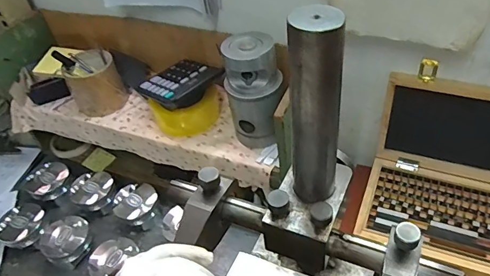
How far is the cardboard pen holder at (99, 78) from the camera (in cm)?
75.4
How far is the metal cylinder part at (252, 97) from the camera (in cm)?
64.7
